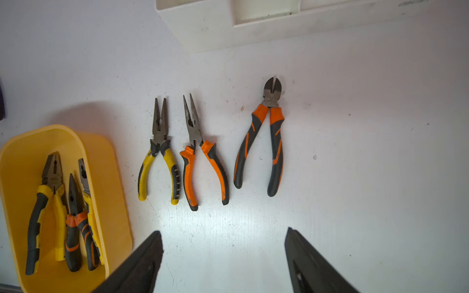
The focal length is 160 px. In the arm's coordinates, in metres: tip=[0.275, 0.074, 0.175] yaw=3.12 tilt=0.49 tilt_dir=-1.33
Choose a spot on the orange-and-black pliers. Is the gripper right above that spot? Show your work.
Orange-and-black pliers: pixel (272, 88)
Where the gripper would land: (243, 181)
Gap right in the image ≈ 0.042 m
Gap up in the image ≈ 0.131 m
Image right, in the arm's axes = (cos(yaw), sin(yaw)) = (cos(3.12), sin(3.12)) = (-1.000, 0.022)
Image up, in the arm's axes = (-sin(yaw), cos(yaw)) = (-0.022, -1.000)
Move = gap right × image right + gap up × image up = 0.042 × (-1.000, 0.022) + 0.131 × (-0.022, -1.000) = (-0.045, -0.130) m
Target = tip + move = (0.275, 0.074) + (-0.045, -0.130) = (0.230, -0.056) m
Length of the move = √((-0.045)² + (-0.130)²) = 0.138 m
Lined up (within 0.02 m)? 0.138 ≥ 0.02, so no
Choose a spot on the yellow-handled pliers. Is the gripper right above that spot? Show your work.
Yellow-handled pliers: pixel (158, 143)
Where the gripper would land: (243, 181)
Gap right in the image ≈ -0.139 m
Gap up in the image ≈ 0.056 m
Image right, in the arm's axes = (cos(yaw), sin(yaw)) = (cos(3.12), sin(3.12)) = (-1.000, 0.022)
Image up, in the arm's axes = (-sin(yaw), cos(yaw)) = (-0.022, -1.000)
Move = gap right × image right + gap up × image up = -0.139 × (-1.000, 0.022) + 0.056 × (-0.022, -1.000) = (0.138, -0.059) m
Target = tip + move = (0.275, 0.074) + (0.138, -0.059) = (0.413, 0.015) m
Length of the move = √(0.138² + (-0.059)²) = 0.150 m
Lined up (within 0.02 m)? 0.150 ≥ 0.02, so no
